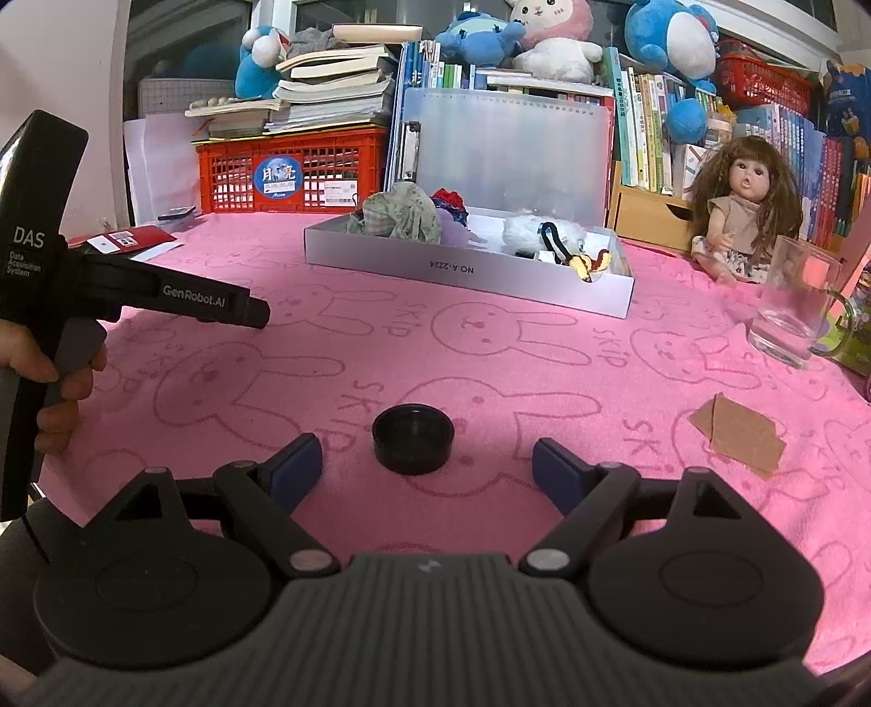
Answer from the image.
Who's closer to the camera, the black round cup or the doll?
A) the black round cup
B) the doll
A

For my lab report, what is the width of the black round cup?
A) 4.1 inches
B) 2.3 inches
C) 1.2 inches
C

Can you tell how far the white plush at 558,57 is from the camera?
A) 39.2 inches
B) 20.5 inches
B

